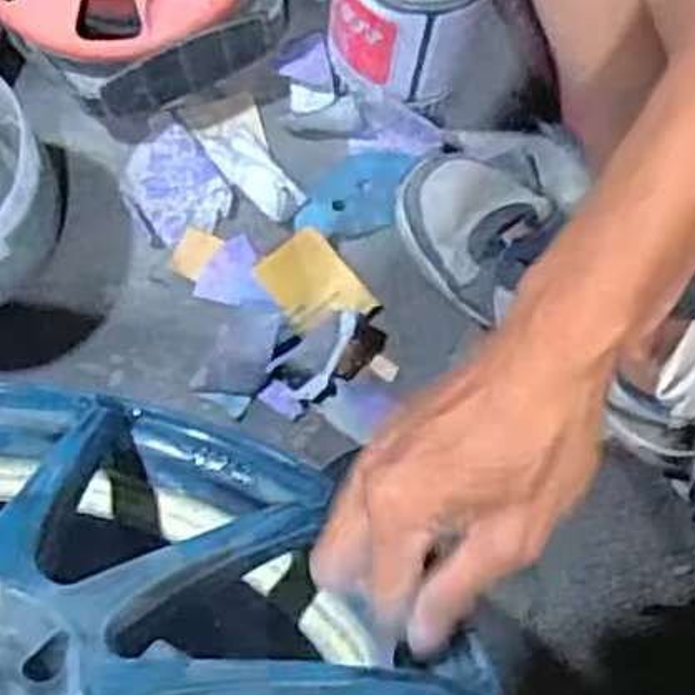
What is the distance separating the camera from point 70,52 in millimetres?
699

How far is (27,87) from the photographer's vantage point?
0.756 m

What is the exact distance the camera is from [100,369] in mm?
705

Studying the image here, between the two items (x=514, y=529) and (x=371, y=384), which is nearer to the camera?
(x=514, y=529)

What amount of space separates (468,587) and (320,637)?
0.123 meters

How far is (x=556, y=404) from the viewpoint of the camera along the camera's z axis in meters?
0.368

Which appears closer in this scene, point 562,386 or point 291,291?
point 562,386

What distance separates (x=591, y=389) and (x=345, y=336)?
33.7 cm

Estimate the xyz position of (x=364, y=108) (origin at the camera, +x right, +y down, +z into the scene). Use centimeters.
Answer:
(1.2, -16.7, 73.6)

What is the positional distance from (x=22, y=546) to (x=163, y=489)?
0.114 metres

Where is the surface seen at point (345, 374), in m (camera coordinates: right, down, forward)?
(-0.002, 0.019, 0.700)

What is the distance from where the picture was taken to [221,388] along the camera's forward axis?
2.286ft

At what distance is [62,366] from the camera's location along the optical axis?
701 mm

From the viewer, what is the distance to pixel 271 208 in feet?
2.376

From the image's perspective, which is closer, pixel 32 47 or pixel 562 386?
pixel 562 386

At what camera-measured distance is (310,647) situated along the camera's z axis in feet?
1.656

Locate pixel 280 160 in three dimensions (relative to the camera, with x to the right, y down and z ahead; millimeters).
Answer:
(-49, -134, 756)

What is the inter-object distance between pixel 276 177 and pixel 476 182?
0.138 metres

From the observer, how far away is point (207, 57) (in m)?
0.713

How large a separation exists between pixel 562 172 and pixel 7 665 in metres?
0.514

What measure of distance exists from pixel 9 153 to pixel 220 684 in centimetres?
45.5
